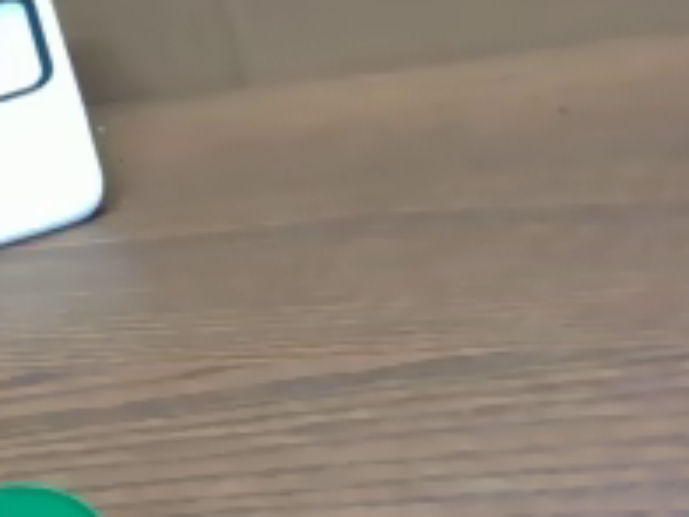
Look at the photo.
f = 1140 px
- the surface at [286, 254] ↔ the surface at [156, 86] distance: 0.211 m
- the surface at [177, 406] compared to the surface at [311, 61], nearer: the surface at [177, 406]
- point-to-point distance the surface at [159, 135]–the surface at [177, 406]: 0.236 m
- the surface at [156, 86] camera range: 0.658 m
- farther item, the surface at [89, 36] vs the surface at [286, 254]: the surface at [89, 36]
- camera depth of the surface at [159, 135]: 0.615 m
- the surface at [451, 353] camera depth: 0.419 m
